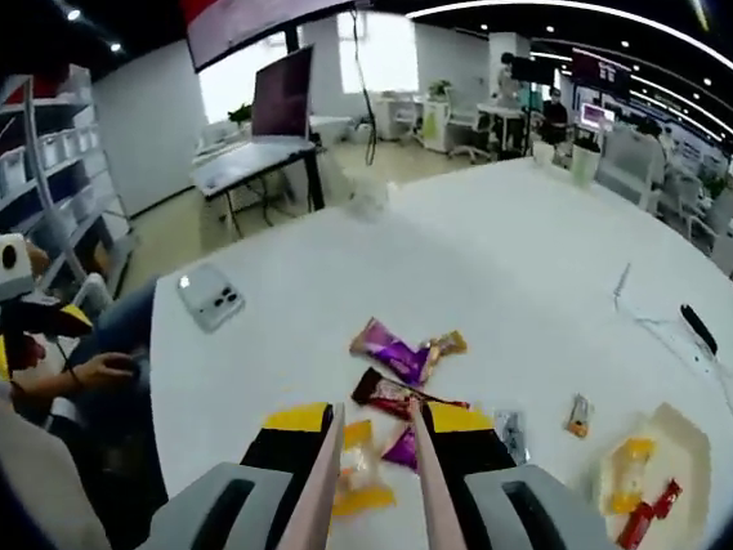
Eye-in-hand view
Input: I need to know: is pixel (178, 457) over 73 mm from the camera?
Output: yes
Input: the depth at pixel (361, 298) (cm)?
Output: 32 cm
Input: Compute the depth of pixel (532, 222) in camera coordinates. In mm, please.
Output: 433 mm
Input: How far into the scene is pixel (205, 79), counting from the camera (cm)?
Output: 260 cm
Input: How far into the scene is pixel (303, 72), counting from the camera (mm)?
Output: 460 mm
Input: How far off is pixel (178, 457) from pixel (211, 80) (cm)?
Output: 435 cm
